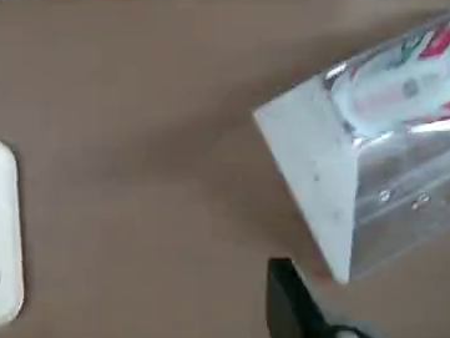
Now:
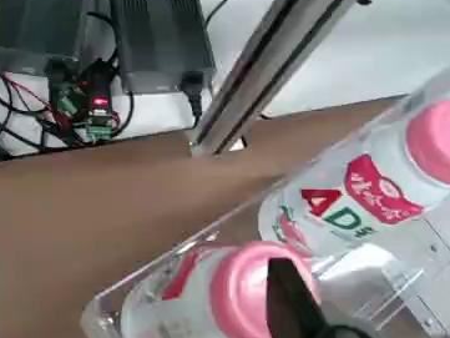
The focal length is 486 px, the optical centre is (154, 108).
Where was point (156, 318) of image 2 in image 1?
[403, 77]
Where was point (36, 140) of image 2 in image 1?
out of view
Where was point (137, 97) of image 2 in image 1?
out of view
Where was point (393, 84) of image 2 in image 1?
out of view
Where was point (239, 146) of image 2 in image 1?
out of view
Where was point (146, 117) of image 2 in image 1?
out of view
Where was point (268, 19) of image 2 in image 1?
out of view
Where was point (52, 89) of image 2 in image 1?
out of view
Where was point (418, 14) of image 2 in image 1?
out of view
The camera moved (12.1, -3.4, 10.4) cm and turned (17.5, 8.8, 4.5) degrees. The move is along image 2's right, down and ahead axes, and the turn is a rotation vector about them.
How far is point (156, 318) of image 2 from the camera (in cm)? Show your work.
In image 1: (403, 77)
Lens distortion: small
Without the rotation = (403, 77) rotated by (-17.5, -8.8, -4.5) degrees = (321, 209)
Shift in x = 321 - 156 = 165 px
Pixels from centre = 321 - 154 = 167 px
Depth = (focal length * move right - pixels from centre * move ahead) / shift = (486 * 12.1 - 167 * 10.4) / 165 = (5880.6 - 1736.8) / 165 = 4143.8 / 165 = 25.1 cm
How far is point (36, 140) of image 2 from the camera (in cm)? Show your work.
In image 1: out of view, so can't triangulate
Estimated depth: about 60.6 cm
